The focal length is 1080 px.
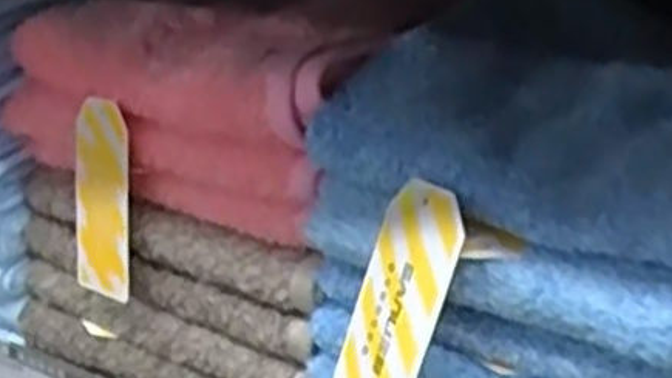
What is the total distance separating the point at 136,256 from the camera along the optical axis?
461 mm

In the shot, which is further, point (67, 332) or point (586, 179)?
point (67, 332)

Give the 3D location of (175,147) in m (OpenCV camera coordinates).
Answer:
(-0.065, -0.017, 0.437)

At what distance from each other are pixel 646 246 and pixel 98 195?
24.0 centimetres

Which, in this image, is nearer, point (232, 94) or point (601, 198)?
point (601, 198)

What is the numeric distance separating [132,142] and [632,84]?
19.7cm

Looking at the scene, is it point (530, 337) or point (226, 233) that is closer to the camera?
point (530, 337)

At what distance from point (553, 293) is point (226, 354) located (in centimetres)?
17.3

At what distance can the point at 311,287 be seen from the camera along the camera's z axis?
406mm

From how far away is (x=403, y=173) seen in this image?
355mm

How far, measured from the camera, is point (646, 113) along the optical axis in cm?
36.2

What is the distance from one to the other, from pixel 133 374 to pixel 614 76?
247mm

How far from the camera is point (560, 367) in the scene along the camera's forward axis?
1.096 feet

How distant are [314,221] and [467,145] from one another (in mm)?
65

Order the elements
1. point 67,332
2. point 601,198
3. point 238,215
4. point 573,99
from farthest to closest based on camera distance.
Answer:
1. point 67,332
2. point 238,215
3. point 573,99
4. point 601,198

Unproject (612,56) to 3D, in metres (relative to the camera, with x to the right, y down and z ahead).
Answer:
(0.107, -0.051, 0.427)

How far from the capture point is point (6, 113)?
0.500 m

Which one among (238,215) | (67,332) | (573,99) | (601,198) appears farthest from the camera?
(67,332)

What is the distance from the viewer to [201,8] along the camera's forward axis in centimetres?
47.2

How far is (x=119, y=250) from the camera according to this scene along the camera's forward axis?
448 millimetres

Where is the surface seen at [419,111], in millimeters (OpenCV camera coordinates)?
(28, -26, 366)

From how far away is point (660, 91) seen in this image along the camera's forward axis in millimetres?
380

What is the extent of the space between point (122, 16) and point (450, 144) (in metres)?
0.188
